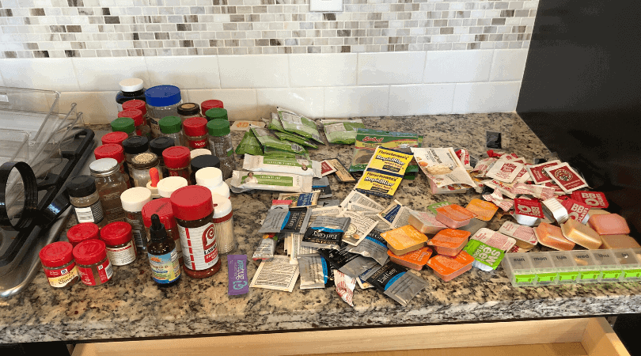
Q: What size is the plastic spice bottle near [196, 230] along its longest edge? (in cm)
A: 14.2 centimeters
Q: how long is the white subway tile near [391, 68]
(in cm)
A: 15.9 centimeters
Q: How wide should I open the fingers to get around the plastic spice bottle near [196, 230]? (in cm)
A: 5.4 centimeters
Q: For a two-finger grasp, how wide is the round bottle cap near [191, 202]? (in cm)
A: 5.9 centimeters
